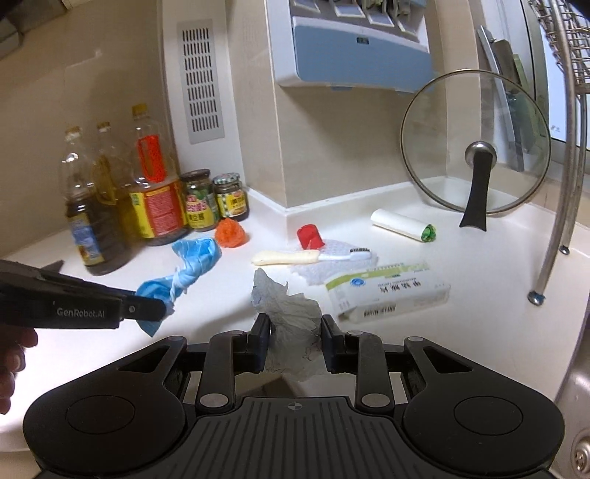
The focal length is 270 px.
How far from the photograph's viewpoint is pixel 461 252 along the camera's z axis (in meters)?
0.389

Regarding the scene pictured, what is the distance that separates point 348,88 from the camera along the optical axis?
1.141 feet

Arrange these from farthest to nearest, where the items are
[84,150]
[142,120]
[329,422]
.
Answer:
[142,120] → [84,150] → [329,422]

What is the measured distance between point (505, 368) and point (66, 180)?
69.5cm

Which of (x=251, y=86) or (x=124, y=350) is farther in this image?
(x=251, y=86)

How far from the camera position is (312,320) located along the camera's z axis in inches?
5.16

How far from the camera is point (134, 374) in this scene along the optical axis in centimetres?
6.1

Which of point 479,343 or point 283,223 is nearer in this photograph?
point 479,343

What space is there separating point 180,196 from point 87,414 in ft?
1.773

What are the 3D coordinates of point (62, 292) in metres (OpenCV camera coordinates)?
(-0.115, 0.018, 0.100)

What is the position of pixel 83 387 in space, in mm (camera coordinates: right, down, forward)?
(-55, 34, 50)

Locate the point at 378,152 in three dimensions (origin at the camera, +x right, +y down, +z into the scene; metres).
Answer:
(0.169, -0.201, 0.497)

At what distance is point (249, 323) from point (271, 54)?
1.254 feet

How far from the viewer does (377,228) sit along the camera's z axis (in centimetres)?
49.5

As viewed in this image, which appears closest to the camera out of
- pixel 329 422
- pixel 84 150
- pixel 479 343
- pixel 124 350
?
pixel 329 422

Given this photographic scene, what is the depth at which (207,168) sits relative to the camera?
0.580m

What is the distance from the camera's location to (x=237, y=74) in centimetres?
47.8

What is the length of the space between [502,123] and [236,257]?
658 millimetres

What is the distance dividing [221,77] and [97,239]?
0.425m

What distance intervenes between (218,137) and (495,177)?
649 mm

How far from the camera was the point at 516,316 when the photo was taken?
249mm

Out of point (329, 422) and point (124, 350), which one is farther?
point (124, 350)

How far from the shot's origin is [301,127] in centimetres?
40.8
